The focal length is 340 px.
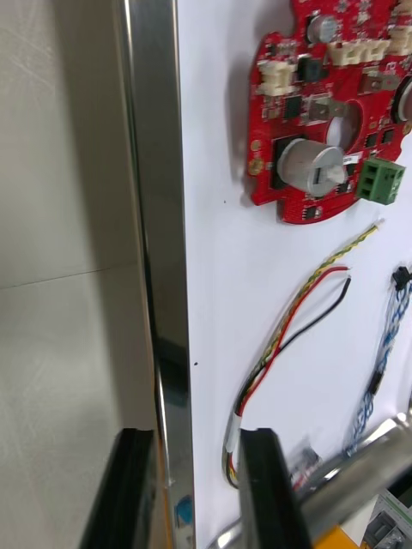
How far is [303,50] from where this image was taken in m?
0.099

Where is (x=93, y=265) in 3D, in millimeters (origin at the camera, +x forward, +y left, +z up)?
(106, 33, 3)

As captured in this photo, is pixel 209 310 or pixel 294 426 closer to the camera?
pixel 209 310

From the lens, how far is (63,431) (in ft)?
0.406

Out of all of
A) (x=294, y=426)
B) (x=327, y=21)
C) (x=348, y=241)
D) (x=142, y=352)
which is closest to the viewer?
(x=327, y=21)

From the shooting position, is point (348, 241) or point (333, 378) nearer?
point (348, 241)

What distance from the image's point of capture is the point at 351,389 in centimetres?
23.0

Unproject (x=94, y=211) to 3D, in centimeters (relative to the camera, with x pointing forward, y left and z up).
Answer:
(10.0, 3.1, 1.9)

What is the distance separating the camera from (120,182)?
3.97 inches

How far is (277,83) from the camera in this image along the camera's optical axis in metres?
0.093

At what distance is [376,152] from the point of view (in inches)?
5.55

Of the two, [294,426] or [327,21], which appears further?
[294,426]

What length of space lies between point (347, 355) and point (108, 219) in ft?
0.569

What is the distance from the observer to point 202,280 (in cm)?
12.9

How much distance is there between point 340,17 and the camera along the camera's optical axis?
0.325ft

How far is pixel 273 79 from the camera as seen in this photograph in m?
0.093

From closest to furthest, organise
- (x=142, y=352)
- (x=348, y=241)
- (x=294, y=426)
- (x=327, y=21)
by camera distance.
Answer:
(x=327, y=21) → (x=142, y=352) → (x=348, y=241) → (x=294, y=426)

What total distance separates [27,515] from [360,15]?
0.210 meters

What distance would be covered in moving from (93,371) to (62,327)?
22 mm

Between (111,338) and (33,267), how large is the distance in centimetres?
3.7

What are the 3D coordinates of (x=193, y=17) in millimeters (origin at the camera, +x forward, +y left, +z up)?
(94, 1, 72)

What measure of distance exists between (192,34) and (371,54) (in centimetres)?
5.6

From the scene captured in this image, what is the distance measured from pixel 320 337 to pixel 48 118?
0.163m
